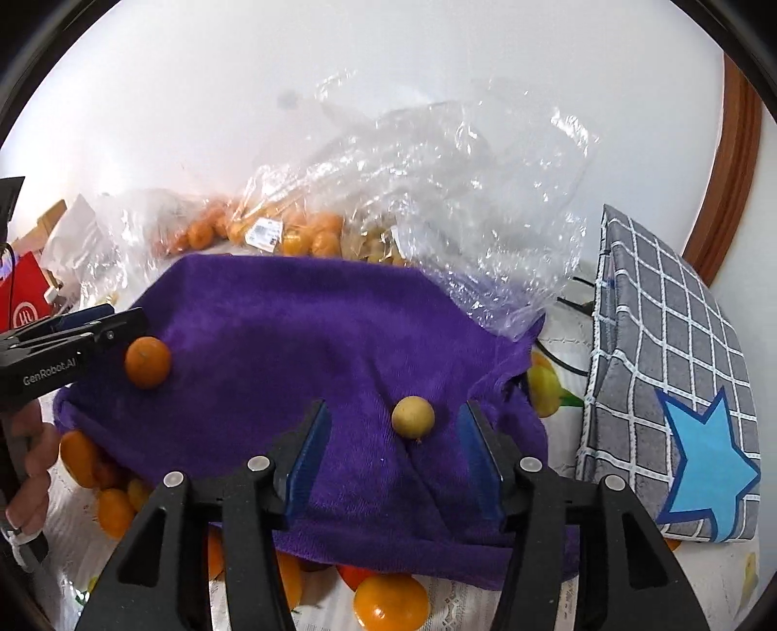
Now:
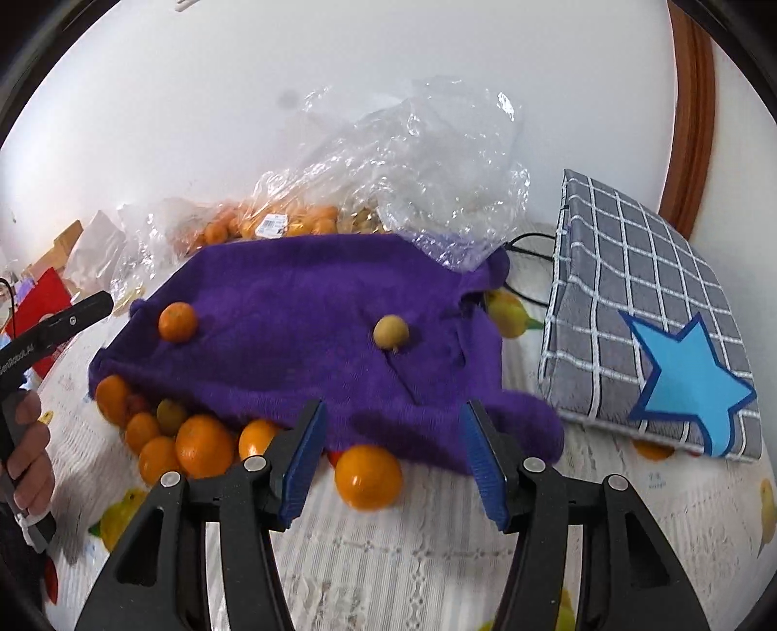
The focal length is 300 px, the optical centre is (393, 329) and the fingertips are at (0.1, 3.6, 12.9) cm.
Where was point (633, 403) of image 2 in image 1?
[662, 505]
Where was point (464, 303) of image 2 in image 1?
[505, 387]
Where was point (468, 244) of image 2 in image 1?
[506, 298]
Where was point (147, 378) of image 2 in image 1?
[112, 437]
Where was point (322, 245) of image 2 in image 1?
[325, 273]
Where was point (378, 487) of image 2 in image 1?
[401, 615]
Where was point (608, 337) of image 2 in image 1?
[643, 423]
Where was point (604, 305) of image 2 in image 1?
[641, 381]
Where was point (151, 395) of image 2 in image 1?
[119, 467]
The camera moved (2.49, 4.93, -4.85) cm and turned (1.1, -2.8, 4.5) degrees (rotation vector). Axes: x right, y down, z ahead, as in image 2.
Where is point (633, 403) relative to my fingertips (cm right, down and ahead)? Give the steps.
Same point in image 1: (662, 505)
Lens distortion: too large to triangulate
Depth by eye ≈ 14.0 cm
Right of the camera ≈ 15.2 cm
Down from the camera ≈ 4.7 cm
From the fingertips = (right, down, depth) - fingertips = (15.2, 4.7, 14.0) - (0.1, 3.6, 12.9) = (15.1, 1.1, 1.1) cm
Is that point where the fingertips would close? no
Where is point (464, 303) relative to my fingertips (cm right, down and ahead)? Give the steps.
Same point in image 1: (505, 387)
Lens distortion: small
Corrected for the turn = (505, 387) rotated by (-1.1, 2.8, -4.5) degrees = (527, 384)
Disparity in y = 384 - 303 = 81 px
Pixels from centre = 384 - 329 = 55 px
Depth = (focal length * move down - pixels from centre * move ahead) / disparity = (300 * 4.93 - 55 * (-4.85)) / 81 = (1479 - (-266.75)) / 81 = 1745.75 / 81 = 21.6 cm
Right of the camera = (x - centre x) * depth / focal length = (464 - 393) * 21.6 / 300 = 5.1 cm
Down from the camera = (y - centre y) * depth / focal length = (303 - 329) * 21.6 / 300 = -1.9 cm
From the fingertips = (right, down, depth) - fingertips = (5.1, -1.9, 21.6) - (0.1, 3.6, 12.9) = (5.0, -5.5, 8.7) cm
Is that point where the fingertips would close? no
